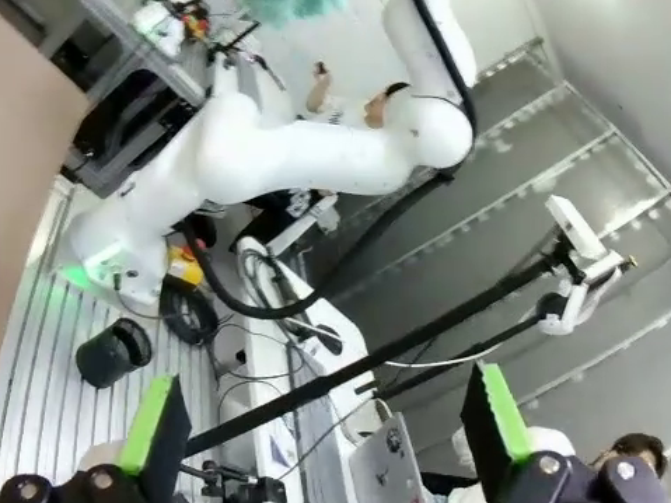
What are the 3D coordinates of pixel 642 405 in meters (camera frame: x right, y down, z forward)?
(1.301, 0.643, 1.800)

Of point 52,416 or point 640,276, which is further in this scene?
point 640,276

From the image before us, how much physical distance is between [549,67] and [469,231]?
1.309 meters

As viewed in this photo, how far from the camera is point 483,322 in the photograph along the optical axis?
7.759 feet

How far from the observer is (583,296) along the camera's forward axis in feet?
3.650

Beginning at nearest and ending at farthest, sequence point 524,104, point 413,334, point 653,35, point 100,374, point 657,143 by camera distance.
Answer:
point 413,334 < point 100,374 < point 653,35 < point 657,143 < point 524,104

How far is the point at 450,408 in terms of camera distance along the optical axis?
2205mm

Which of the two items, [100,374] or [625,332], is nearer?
[100,374]

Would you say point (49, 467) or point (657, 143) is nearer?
point (49, 467)

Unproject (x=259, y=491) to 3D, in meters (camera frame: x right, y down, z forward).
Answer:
(-0.114, 0.366, 0.708)

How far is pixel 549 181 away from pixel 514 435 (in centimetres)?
270.4

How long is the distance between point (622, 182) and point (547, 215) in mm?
453

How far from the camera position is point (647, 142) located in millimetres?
2338

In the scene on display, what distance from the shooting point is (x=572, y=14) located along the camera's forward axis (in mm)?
2537

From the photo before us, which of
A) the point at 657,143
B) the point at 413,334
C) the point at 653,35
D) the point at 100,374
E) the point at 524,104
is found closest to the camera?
the point at 413,334

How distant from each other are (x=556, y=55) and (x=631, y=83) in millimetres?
811

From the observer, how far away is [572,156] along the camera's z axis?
2533mm

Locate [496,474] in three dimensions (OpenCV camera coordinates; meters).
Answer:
(0.039, 0.053, 0.109)

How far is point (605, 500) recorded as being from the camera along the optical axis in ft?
0.279

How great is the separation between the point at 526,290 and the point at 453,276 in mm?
392

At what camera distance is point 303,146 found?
0.686 m

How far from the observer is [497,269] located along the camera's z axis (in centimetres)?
244.9

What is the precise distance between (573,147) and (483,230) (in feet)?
2.330
